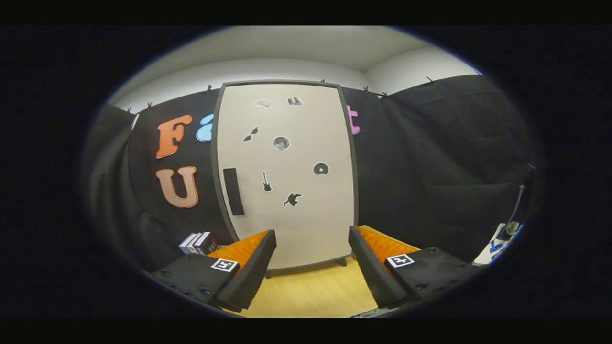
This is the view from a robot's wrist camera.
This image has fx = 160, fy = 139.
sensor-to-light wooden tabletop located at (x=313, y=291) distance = 416 mm
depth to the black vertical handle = 366 mm
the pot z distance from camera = not in view
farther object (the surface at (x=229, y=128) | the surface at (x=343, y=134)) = the surface at (x=343, y=134)
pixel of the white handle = no white handle in this image
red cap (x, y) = no red cap in view
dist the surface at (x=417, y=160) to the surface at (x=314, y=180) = 967 mm
